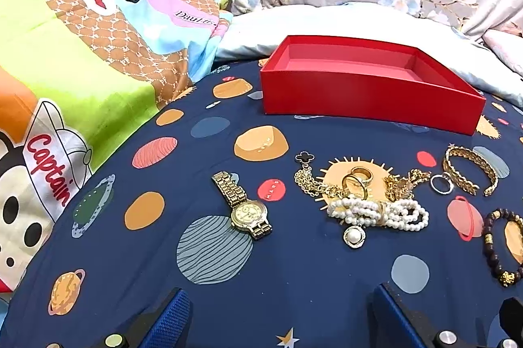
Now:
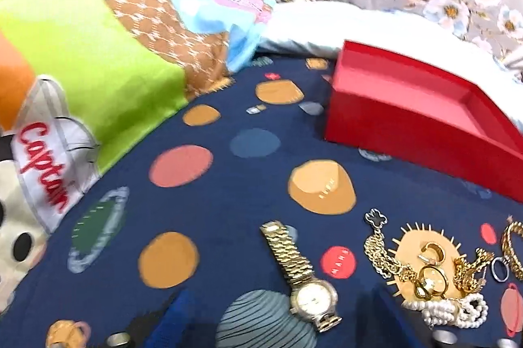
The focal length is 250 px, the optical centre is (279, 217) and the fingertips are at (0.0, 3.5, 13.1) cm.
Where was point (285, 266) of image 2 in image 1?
[227, 196]
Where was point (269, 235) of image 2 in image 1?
[217, 179]
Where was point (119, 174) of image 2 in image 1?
[107, 168]
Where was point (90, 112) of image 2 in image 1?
[81, 123]
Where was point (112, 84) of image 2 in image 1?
[96, 100]
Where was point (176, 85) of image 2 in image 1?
[148, 98]
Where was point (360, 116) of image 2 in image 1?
[289, 87]
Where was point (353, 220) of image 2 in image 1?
[285, 161]
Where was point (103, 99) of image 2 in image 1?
[90, 112]
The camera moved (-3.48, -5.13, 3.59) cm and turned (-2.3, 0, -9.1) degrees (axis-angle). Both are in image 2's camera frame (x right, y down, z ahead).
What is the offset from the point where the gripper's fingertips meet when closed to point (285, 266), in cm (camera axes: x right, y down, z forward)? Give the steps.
Same point in image 1: (227, 196)
Lens distortion: small
Corrected for the turn = (227, 196) rotated by (2.3, 0, 9.1) degrees = (232, 178)
Shift in y = 178 − 266 = -88 px
Pixels from centre = 178 − 217 = -39 px
Depth = (focal length × move down − pixels from centre × move ahead) / shift = (250 × (-5.13) − (-39) × 3.59) / (-88) = (-1282.5 − (-140.01)) / (-88) = -1142.49 / (-88) = 13.0 cm
Right of the camera = (x − centre x) × depth / focal length = (285 − 279) × 13.0 / 250 = 0.3 cm
Down from the camera = (y − centre y) × depth / focal length = (266 − 217) × 13.0 / 250 = 2.5 cm
Offset = (right, down, depth) − fingertips = (0.3, 2.5, 13.0) − (0.0, 3.5, 13.1) = (0.3, -1.0, -0.1) cm
Would the fingertips close on that exact spot? yes
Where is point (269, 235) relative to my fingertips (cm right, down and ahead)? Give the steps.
Same point in image 1: (217, 179)
Lens distortion: small
Corrected for the turn = (217, 179) rotated by (2.3, 0, 9.1) degrees = (224, 159)
Shift in y = 159 − 235 = -76 px
Pixels from centre = 159 − 217 = -58 px
Depth = (focal length × move down − pixels from centre × move ahead) / shift = (250 × (-5.13) − (-58) × 3.59) / (-76) = (-1282.5 − (-208.22)) / (-76) = -1074.28 / (-76) = 14.1 cm
Right of the camera = (x − centre x) × depth / focal length = (269 − 279) × 14.1 / 250 = -0.6 cm
Down from the camera = (y − centre y) × depth / focal length = (235 − 217) × 14.1 / 250 = 1.0 cm
Offset = (right, down, depth) − fingertips = (-0.6, 1.0, 14.1) − (0.0, 3.5, 13.1) = (-0.6, -2.5, 1.0) cm
Would the fingertips close on that exact spot? no
